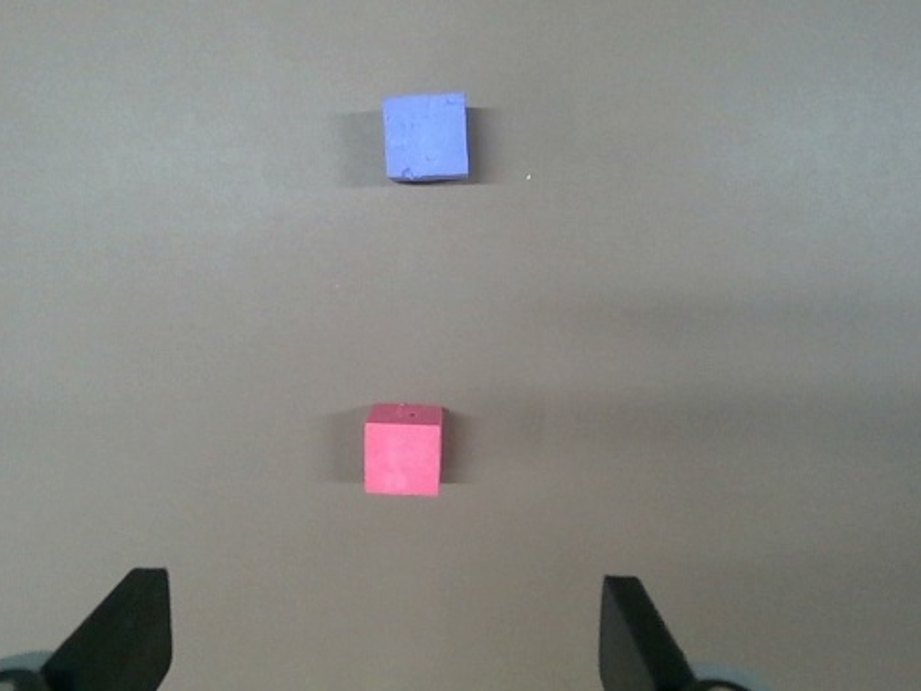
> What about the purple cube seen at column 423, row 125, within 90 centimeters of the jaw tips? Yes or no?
yes
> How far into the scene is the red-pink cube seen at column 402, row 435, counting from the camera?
58.4 centimeters from the camera.
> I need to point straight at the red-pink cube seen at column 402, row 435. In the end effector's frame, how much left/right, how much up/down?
Shift 1.4 centimeters to the left and 5.0 centimeters down.
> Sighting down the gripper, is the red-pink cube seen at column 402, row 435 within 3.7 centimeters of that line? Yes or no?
no
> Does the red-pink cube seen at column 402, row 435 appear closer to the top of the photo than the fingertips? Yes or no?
Yes.
